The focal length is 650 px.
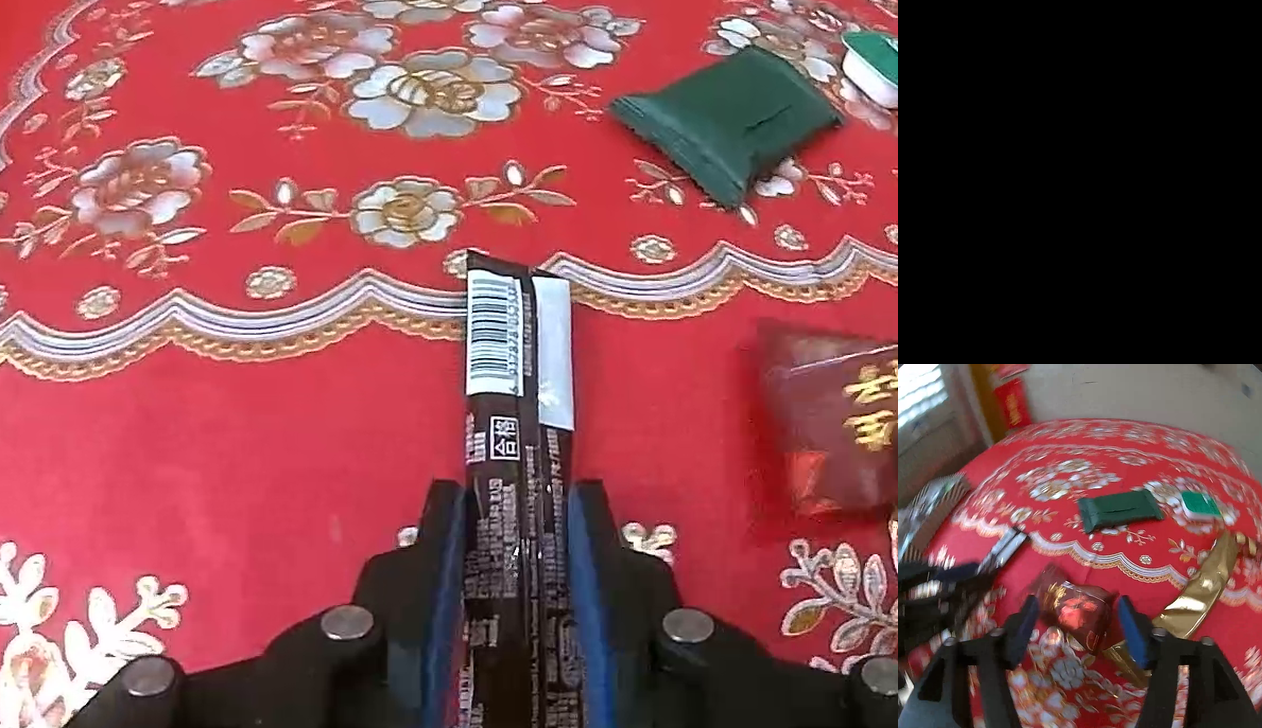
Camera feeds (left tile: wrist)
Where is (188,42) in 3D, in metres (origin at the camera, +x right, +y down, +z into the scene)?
(-0.108, -0.128, 0.226)

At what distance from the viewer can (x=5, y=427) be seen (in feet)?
0.451

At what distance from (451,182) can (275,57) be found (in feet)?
0.319

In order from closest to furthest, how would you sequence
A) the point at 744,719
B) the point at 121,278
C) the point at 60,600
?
the point at 744,719
the point at 60,600
the point at 121,278

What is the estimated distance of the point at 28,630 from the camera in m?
0.112

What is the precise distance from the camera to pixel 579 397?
146 millimetres

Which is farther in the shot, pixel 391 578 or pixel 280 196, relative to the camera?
pixel 280 196

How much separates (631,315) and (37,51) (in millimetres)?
284

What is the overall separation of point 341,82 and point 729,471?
174 mm

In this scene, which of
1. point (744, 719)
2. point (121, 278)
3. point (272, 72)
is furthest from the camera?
point (272, 72)

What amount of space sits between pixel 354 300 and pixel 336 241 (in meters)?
0.020

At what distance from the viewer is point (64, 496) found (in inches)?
5.10

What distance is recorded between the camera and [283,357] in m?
0.150

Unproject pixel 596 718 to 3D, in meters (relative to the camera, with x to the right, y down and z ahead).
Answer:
(0.017, 0.044, 0.071)

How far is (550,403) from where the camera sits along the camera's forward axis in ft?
0.436

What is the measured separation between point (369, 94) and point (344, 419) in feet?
0.393

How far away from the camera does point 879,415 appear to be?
122 millimetres

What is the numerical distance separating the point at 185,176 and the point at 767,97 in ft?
0.651

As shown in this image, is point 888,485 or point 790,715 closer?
point 790,715

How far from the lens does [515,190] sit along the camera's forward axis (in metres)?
0.181

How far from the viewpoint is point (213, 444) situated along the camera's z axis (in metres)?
0.138

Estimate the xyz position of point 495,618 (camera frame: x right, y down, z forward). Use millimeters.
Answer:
(7, 45, 108)

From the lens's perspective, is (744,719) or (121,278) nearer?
(744,719)
